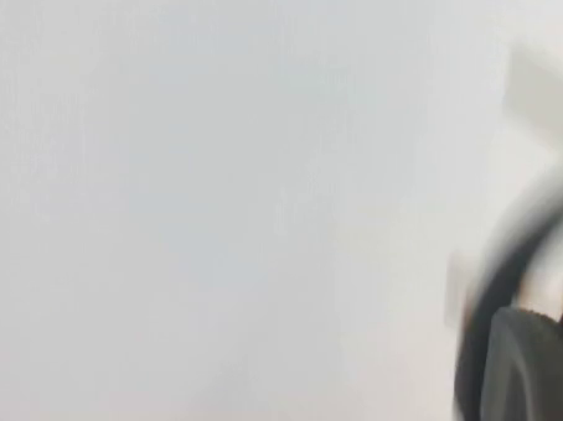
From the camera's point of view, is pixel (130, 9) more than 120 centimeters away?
no

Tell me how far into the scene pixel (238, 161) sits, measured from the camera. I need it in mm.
605 millimeters

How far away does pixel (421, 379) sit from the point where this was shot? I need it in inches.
27.0 inches

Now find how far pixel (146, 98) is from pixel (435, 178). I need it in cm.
24.3 centimeters

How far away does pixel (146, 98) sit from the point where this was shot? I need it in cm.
58.0 centimeters

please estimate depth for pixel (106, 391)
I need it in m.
0.662 meters

